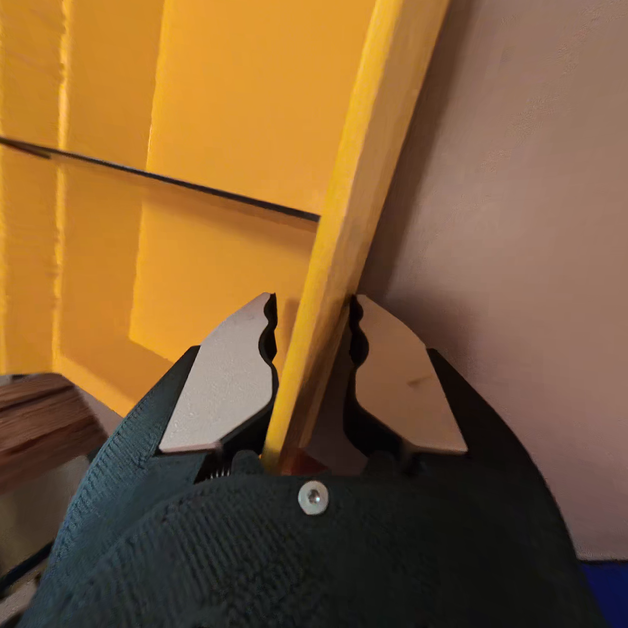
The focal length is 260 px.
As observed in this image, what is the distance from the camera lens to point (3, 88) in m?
0.13

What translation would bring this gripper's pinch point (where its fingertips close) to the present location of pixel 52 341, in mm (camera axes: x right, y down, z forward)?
(-188, 28, 45)

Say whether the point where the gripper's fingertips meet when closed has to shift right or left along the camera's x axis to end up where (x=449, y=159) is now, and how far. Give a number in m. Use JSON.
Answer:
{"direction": "right", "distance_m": 0.070}

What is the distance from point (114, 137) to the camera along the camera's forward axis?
178 mm

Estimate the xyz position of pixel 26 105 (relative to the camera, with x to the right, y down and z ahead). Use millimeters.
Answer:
(-155, -112, 142)

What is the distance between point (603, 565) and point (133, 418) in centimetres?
22.3

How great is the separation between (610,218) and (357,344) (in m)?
0.12

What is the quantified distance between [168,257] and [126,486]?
184mm

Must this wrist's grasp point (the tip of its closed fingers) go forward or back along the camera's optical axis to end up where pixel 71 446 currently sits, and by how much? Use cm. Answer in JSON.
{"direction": "forward", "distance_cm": 48.8}

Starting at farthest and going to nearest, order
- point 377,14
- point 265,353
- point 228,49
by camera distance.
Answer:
1. point 228,49
2. point 265,353
3. point 377,14

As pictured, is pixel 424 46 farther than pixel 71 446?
No

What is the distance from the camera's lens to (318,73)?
14.8 cm

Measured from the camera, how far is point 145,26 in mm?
169

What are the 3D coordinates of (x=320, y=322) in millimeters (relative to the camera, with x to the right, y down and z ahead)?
(2, 3, 84)

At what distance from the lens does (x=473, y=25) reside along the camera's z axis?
12.4 centimetres

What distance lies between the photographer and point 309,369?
92 millimetres

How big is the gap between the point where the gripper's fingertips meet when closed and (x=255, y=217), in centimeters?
7.3

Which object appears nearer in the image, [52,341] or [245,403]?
[245,403]

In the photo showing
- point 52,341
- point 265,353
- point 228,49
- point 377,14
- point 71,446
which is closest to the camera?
point 377,14

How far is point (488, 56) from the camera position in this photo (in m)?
0.12

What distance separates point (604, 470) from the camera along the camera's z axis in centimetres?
12.5

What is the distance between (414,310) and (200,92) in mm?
200

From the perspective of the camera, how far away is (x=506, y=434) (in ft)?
0.21

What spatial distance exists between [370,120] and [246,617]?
0.324ft

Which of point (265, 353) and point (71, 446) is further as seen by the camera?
point (71, 446)

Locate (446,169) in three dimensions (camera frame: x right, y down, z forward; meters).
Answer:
(0.069, -0.075, 0.138)
